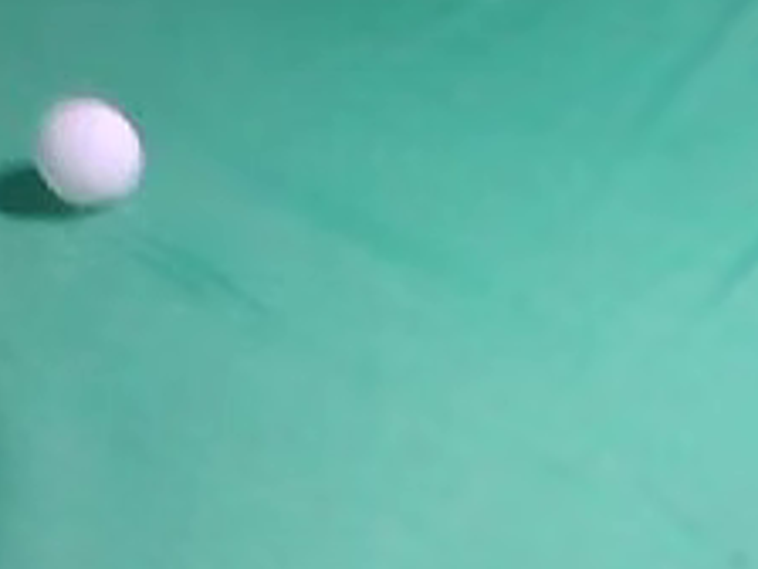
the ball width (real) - 1.6 inches.
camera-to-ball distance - 25.9 inches.
